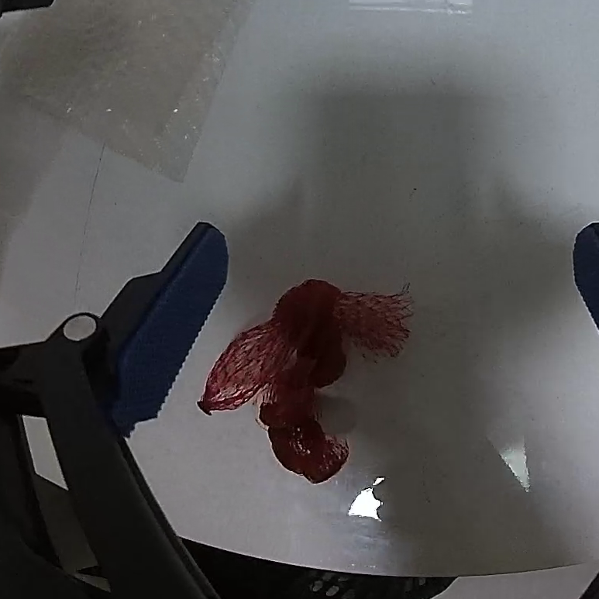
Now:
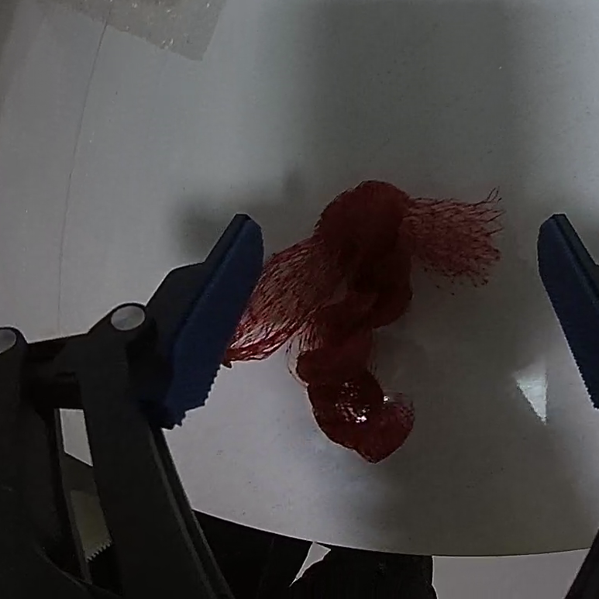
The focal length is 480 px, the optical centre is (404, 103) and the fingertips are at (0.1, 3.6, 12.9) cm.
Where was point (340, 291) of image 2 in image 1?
[292, 360]
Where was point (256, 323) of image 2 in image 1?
[230, 383]
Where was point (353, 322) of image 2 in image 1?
[301, 381]
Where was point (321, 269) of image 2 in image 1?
[278, 344]
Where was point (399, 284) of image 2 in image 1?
[334, 353]
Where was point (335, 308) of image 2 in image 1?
[288, 372]
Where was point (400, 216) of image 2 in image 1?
[333, 305]
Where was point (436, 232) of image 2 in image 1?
[361, 317]
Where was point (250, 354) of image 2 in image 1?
[225, 405]
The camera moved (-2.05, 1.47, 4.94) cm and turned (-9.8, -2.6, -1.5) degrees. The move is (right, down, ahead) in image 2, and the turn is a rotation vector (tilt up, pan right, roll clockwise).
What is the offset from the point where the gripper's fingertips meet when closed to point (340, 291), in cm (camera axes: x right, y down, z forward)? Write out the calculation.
In image 1: (292, 360)
Lens distortion: too large to triangulate
Depth by eye ≈ 12.9 cm
Right of the camera ≈ -1.8 cm
Down from the camera ≈ 5.4 cm
Offset = (right, down, depth) − fingertips = (-1.8, 5.4, 12.9) − (0.1, 3.6, 12.9) = (-1.9, 1.8, 0.0) cm
Would the fingertips close on that exact spot? maybe
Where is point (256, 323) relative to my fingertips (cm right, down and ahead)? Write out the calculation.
In image 1: (230, 383)
Lens distortion: too large to triangulate
Depth by eye ≈ 12.3 cm
Right of the camera ≈ -4.2 cm
Down from the camera ≈ 6.3 cm
Offset = (right, down, depth) − fingertips = (-4.2, 6.3, 12.3) − (0.1, 3.6, 12.9) = (-4.3, 2.7, -0.6) cm
Would the fingertips close on that exact spot? no
